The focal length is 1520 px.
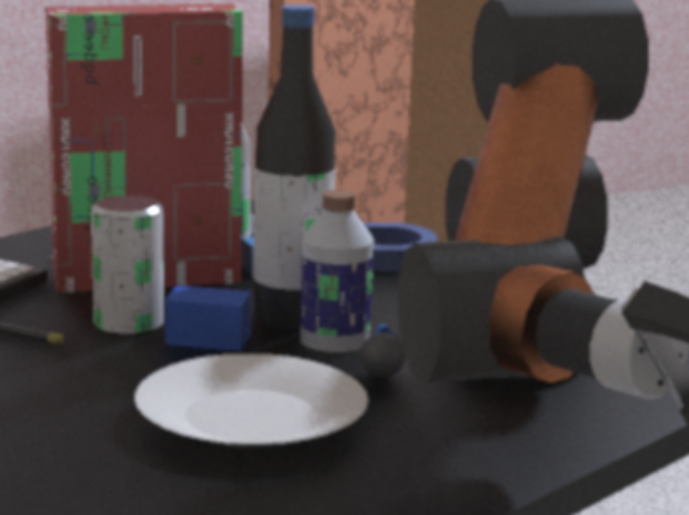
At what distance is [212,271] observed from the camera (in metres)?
1.567

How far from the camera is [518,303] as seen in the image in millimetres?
1081

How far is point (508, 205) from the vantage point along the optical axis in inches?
45.42

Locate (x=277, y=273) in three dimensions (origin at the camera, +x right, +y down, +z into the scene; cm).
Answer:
(-6.3, 1.5, 143.6)

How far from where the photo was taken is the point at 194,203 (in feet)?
5.054

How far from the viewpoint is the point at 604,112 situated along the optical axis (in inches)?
49.83

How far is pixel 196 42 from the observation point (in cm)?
149.3

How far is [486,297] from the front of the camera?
109.7 cm

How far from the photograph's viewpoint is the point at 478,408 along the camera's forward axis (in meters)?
1.278

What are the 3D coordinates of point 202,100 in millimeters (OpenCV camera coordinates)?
(-142, -157, 1511)

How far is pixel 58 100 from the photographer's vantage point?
58.05 inches

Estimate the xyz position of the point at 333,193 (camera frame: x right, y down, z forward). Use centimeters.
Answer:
(-1.0, -5.8, 138.2)
